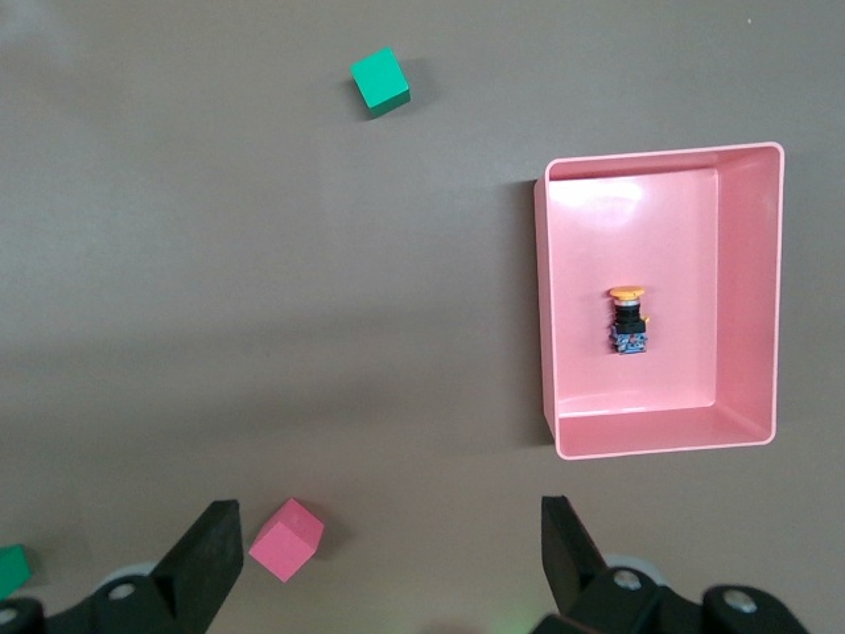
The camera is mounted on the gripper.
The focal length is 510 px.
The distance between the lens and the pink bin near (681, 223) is 24.3in.
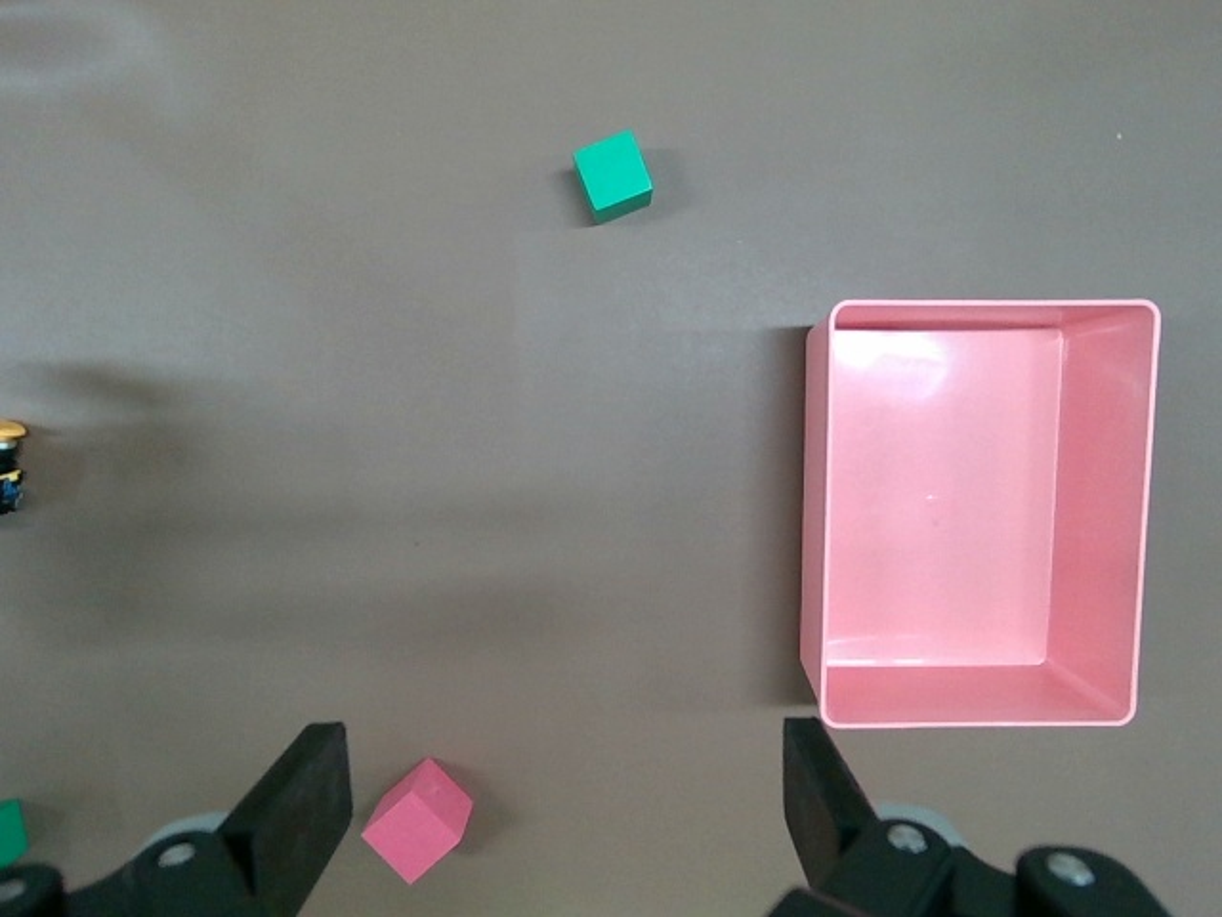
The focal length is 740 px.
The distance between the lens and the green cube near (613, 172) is 22.3in.
